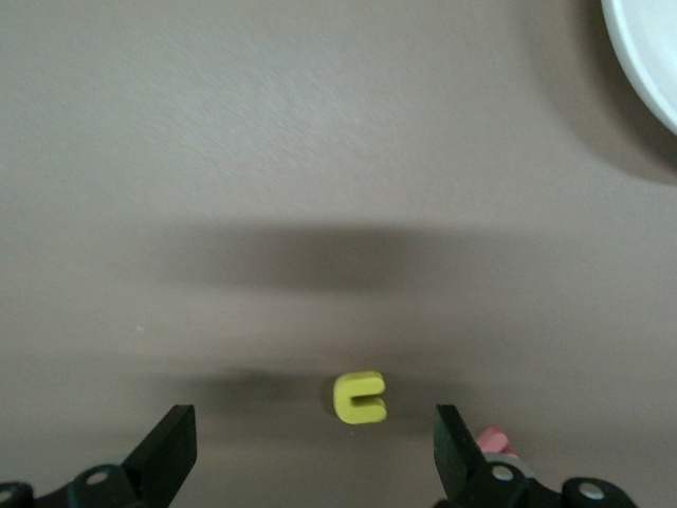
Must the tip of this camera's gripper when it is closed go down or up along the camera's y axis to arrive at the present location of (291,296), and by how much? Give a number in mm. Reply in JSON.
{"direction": "up", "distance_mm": 44}

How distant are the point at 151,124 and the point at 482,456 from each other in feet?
0.58

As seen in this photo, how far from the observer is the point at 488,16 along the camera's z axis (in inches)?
6.94

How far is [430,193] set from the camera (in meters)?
0.19

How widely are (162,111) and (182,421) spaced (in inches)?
4.96

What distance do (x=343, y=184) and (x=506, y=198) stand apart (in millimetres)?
76

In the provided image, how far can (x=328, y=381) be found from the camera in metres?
0.20

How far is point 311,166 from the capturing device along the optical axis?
0.599 feet

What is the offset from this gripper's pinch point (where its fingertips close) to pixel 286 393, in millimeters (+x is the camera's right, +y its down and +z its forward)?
(-17, 4, 37)

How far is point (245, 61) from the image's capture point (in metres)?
0.17

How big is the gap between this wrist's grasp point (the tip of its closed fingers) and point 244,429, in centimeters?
5.9

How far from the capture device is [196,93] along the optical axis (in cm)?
17.4

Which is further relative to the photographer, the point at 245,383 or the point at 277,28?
the point at 245,383

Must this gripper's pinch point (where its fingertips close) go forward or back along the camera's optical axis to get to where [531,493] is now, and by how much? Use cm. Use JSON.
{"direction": "back", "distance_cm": 6.5}

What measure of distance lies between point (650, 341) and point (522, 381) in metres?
0.07

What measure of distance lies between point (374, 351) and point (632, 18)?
18.0 centimetres

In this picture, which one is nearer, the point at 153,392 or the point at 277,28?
the point at 277,28

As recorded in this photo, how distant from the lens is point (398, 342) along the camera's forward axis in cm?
20.0

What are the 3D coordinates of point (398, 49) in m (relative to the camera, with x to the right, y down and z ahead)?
(0.024, -0.090, 0.176)

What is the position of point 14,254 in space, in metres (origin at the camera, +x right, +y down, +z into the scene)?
(-0.146, -0.002, 0.181)

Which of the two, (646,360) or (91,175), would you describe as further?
(646,360)

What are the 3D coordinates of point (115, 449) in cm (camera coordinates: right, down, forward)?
(-11.1, 9.4, 20.0)

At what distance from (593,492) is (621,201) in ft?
0.49

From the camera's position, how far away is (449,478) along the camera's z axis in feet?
0.42

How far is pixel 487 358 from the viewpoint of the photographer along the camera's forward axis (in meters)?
0.20
